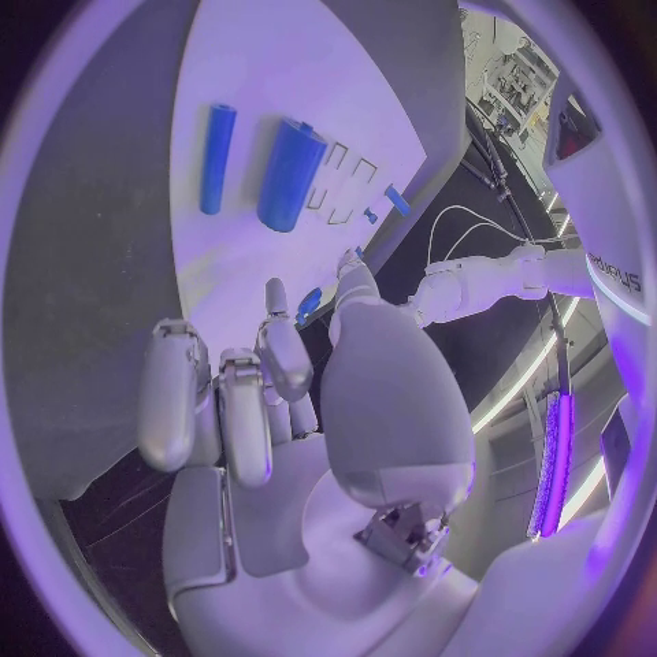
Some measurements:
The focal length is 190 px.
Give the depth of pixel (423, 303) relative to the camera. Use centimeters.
The camera is 39.6 cm from pixel (423, 303).

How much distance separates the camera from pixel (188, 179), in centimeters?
Close to 7.6 cm.

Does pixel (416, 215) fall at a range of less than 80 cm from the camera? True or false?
true

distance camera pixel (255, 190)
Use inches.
Close to 4.6 in.

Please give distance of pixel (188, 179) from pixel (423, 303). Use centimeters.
My estimate is 44.9 cm.

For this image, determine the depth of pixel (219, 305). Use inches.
I'd estimate 7.2 in.

